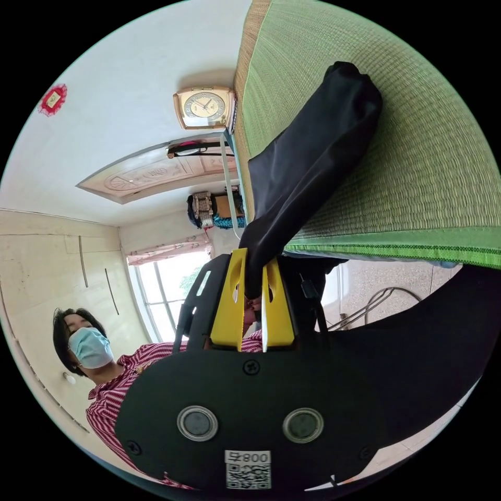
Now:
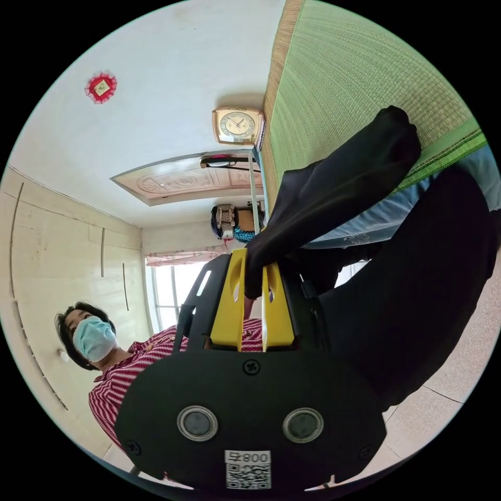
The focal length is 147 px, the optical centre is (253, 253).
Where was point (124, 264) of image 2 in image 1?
[107, 268]
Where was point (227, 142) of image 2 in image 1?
[194, 127]
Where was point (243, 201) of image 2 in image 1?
[220, 187]
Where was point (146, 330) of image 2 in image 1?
[140, 330]
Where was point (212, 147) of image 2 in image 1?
[178, 135]
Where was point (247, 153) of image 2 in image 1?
[218, 136]
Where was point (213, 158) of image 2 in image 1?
[181, 146]
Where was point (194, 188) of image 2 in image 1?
[165, 179]
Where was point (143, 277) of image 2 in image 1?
[128, 277]
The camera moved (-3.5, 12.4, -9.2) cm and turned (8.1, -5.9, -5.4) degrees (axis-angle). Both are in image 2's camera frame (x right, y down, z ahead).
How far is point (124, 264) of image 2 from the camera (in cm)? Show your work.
Match in image 1: (107, 268)
Lens distortion: too large to triangulate
Depth by eye ≈ 262.4 cm
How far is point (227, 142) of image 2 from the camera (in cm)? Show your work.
Match in image 1: (194, 127)
Lens distortion: too large to triangulate
Depth by eye ≈ 107.5 cm
